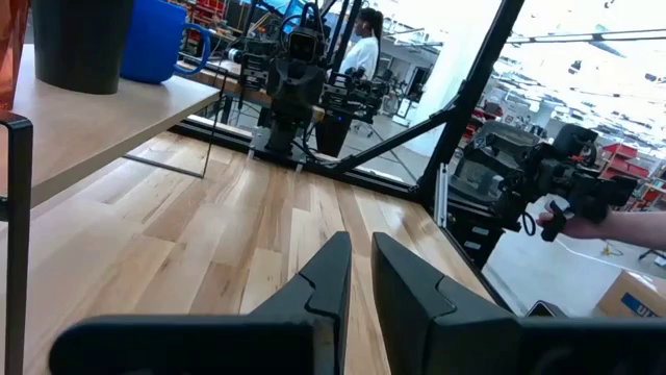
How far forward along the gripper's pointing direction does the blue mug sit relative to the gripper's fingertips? Approximately 31.6 cm
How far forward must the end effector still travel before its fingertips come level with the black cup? Approximately 20.3 cm
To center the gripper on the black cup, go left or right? Left
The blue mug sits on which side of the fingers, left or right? Left
